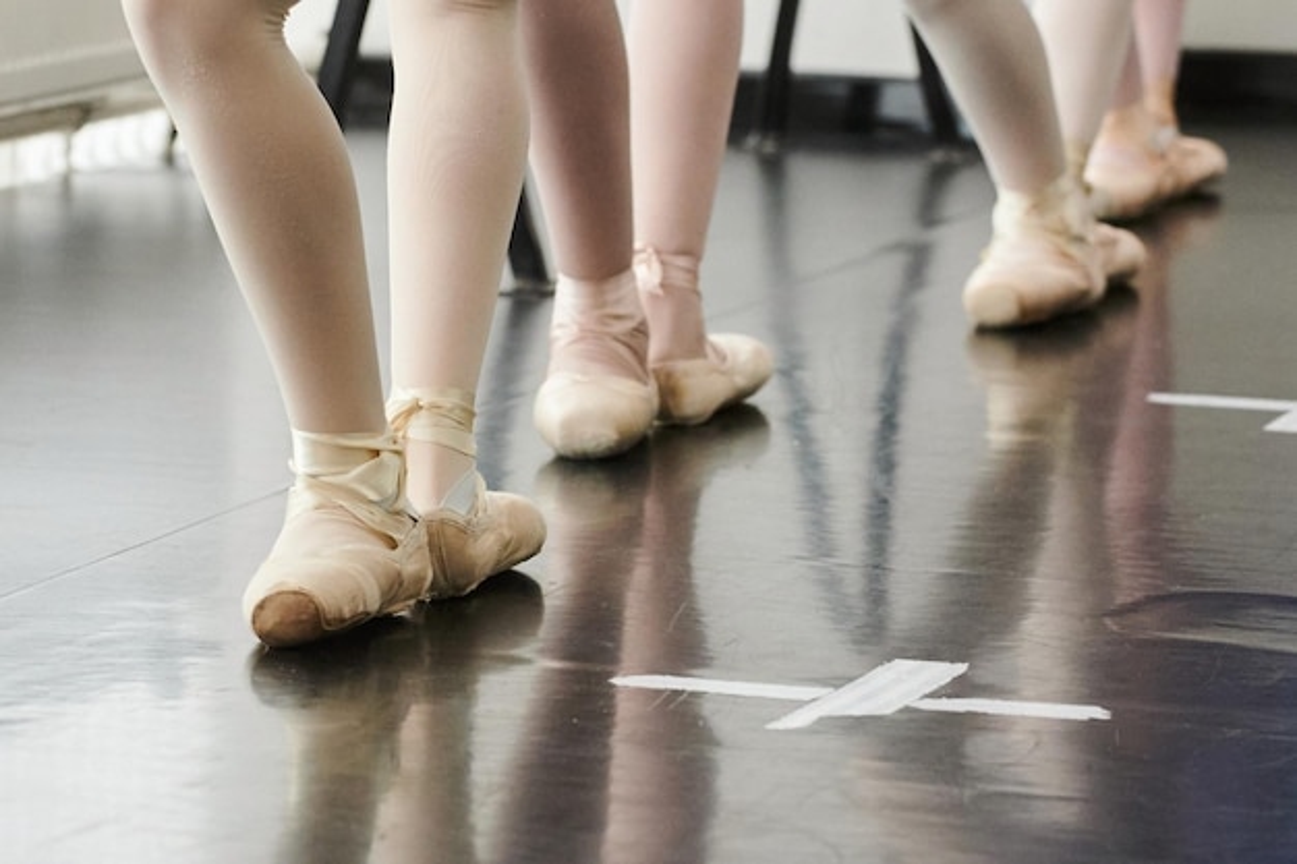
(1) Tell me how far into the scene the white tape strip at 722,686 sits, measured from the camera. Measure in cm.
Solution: 248.4 cm
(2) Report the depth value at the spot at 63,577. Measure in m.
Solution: 2.731 m
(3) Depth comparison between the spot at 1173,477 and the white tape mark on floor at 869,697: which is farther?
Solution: The spot at 1173,477
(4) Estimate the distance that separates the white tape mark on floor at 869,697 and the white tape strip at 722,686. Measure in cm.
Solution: 9.5 cm
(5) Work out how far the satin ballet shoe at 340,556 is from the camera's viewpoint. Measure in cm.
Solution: 258.5 cm
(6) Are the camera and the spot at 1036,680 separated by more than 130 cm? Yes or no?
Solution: Yes
